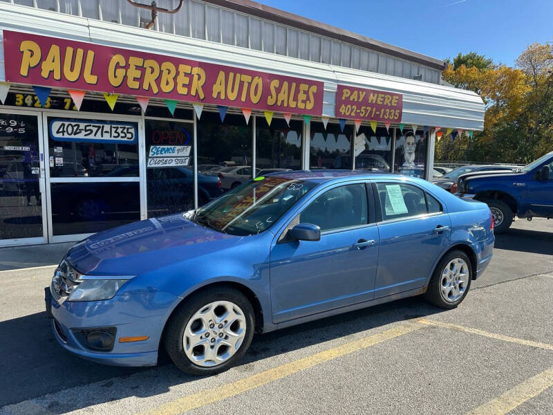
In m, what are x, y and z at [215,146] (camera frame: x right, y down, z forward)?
(-1.31, -1.30, 8.50)

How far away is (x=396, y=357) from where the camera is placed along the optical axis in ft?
11.0

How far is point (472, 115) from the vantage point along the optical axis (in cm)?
1105

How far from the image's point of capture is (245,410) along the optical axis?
2.63 m

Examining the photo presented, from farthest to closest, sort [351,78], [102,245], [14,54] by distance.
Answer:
1. [351,78]
2. [14,54]
3. [102,245]

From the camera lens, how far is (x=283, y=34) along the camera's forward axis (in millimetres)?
9820

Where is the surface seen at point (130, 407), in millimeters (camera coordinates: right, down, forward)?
(-977, 1333, 2646)

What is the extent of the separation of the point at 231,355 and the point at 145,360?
0.64 metres

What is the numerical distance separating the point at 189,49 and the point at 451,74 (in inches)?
1230

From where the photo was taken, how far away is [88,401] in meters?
2.69

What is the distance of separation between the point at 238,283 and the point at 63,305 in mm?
1266

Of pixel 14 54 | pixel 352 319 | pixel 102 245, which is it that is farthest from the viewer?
pixel 14 54

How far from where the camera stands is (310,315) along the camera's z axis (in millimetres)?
3469

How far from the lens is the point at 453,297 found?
175 inches

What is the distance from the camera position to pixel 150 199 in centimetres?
786

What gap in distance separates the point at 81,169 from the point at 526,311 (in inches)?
278

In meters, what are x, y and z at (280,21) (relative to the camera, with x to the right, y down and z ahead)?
(0.09, -4.54, 9.66)

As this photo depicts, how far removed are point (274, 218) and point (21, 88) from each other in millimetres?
5235

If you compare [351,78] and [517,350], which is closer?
[517,350]

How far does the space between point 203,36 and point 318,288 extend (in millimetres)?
7138

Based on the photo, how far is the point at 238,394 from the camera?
9.19ft

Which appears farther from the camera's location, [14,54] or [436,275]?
[14,54]

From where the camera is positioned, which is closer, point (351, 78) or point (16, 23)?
point (16, 23)
